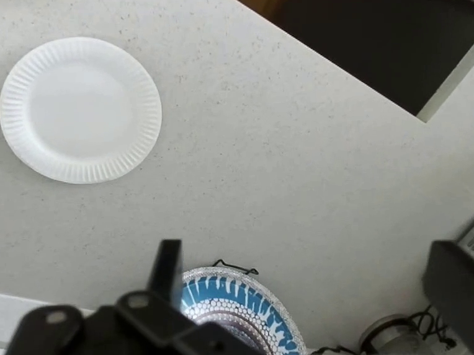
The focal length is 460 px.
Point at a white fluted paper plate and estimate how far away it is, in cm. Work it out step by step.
Location: (79, 112)
Opposite edges: (80, 37), (80, 183)
Apparent span = 183 - 37 = 146 px
Actual span: about 22.0 cm
Depth = focal length * actual span / apparent span = 460 * 22.0 / 146 = 69.3 cm
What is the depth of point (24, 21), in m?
0.580
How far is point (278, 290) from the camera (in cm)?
103.4
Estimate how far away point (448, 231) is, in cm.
108.1
